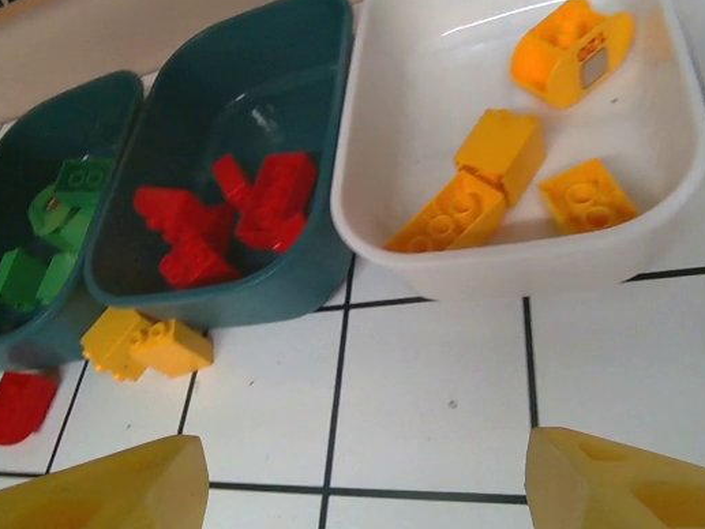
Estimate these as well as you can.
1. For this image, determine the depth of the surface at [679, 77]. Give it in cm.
About 22.5 centimeters
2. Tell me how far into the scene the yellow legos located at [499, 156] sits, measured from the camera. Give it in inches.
About 11.0 inches
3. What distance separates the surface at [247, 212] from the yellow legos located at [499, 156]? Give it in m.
About 0.162 meters
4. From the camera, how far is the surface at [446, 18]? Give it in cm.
About 37.5 centimeters
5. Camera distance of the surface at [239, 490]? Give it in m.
About 0.281 meters
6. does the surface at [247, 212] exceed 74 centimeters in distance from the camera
No
